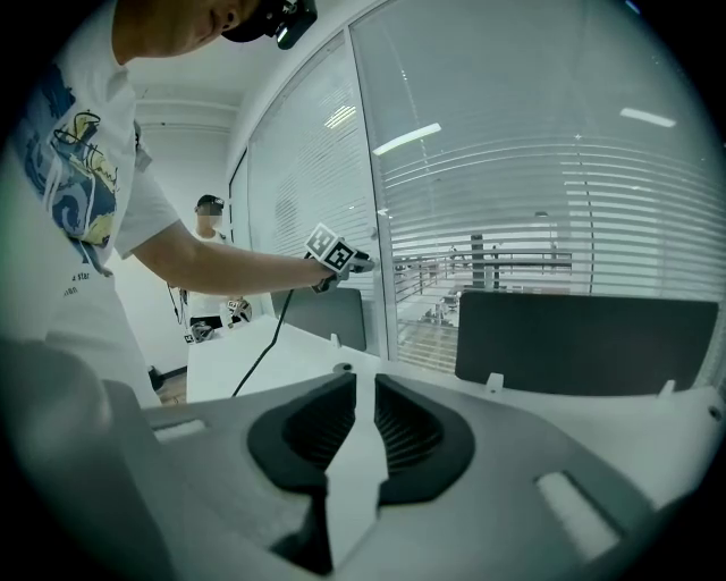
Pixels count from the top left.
Point (501, 325) is less than 60 centimetres from camera, true? (Y/N) Y
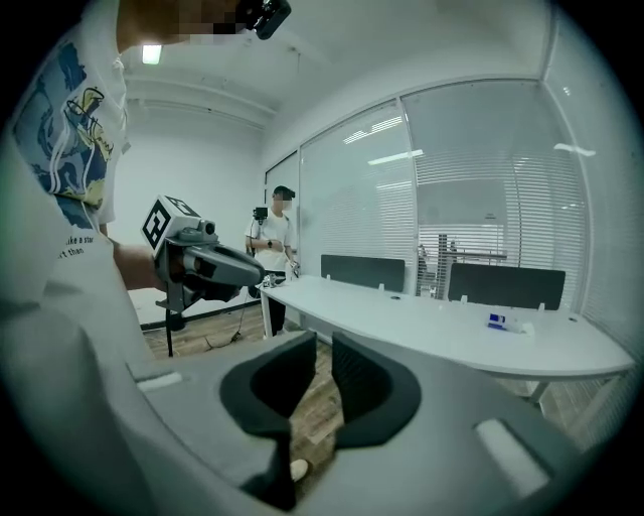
Point (210, 321) is less than 100 centimetres from camera, true? (Y/N) N
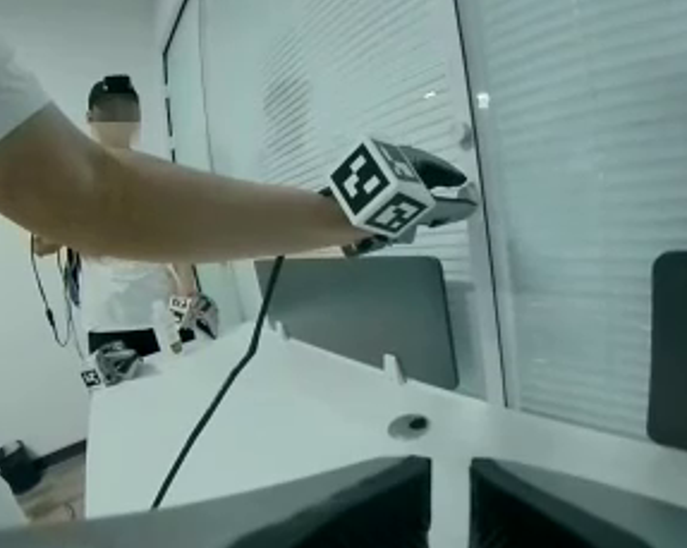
Point (338, 168) is less than 10 centimetres from camera, true? (Y/N) N
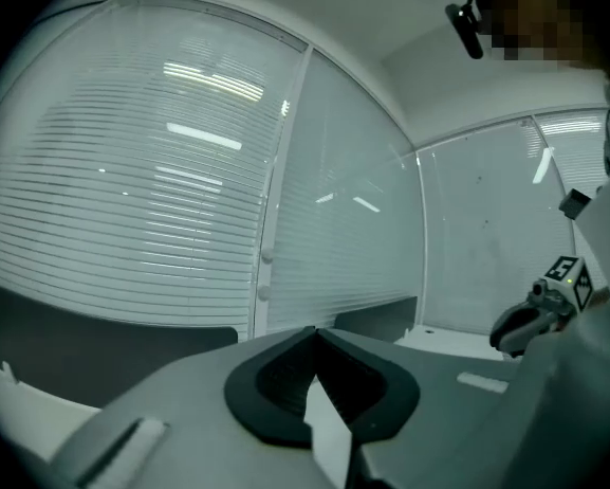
Point (445, 228) is less than 80 centimetres from camera, true? (Y/N) N
